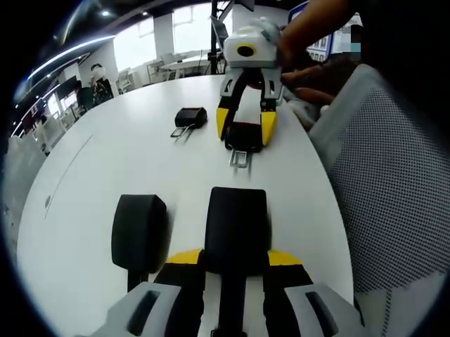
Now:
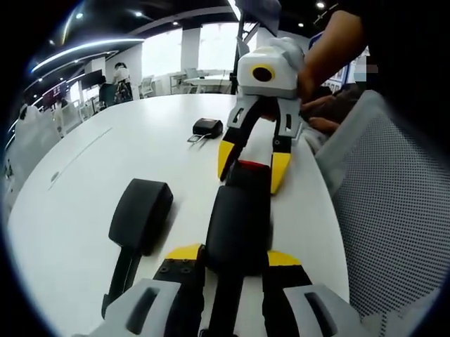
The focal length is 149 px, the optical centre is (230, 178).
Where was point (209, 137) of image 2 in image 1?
[194, 128]
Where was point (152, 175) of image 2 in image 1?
[141, 182]
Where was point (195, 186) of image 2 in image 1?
[187, 187]
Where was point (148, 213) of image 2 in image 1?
[144, 232]
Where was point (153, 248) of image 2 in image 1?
[158, 264]
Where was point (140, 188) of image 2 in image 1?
[130, 205]
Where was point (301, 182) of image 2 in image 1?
[298, 166]
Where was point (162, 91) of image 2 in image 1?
[141, 82]
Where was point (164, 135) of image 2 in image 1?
[146, 133]
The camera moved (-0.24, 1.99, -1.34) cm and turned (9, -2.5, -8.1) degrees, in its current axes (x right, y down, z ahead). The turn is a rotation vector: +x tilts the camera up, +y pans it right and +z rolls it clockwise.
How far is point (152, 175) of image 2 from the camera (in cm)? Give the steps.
Match in image 1: (141, 182)
Lens distortion: too large to triangulate
Depth by eye ≈ 18.8 cm
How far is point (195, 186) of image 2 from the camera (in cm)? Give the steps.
Match in image 1: (187, 187)
Lens distortion: small
Corrected for the turn = (187, 187) rotated by (-9, 2.5, 8.1) degrees = (191, 205)
Parallax in y = 205 − 186 = 19 px
Pixels from centre = 205 − 178 = 27 px
Depth = (focal length × move down − pixels from centre × move ahead) ÷ parallax = (149 × 1.99 − 27 × (-1.34)) ÷ 19 = (296.51 − (-36.18)) ÷ 19 = 332.69 ÷ 19 = 17.5 cm
